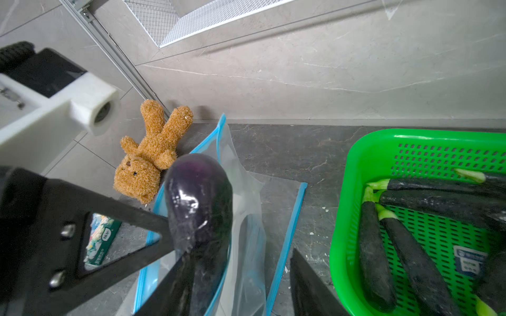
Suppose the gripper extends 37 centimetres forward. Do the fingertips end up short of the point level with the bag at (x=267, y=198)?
nope
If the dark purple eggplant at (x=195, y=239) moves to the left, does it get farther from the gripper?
yep
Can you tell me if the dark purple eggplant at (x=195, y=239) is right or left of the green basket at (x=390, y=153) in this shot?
left
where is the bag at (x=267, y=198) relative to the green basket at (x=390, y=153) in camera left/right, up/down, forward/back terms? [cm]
left: 19.2 centimetres, down: 9.2 centimetres, forward: 10.6 centimetres
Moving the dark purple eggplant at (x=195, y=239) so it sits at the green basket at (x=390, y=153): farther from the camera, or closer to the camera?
farther
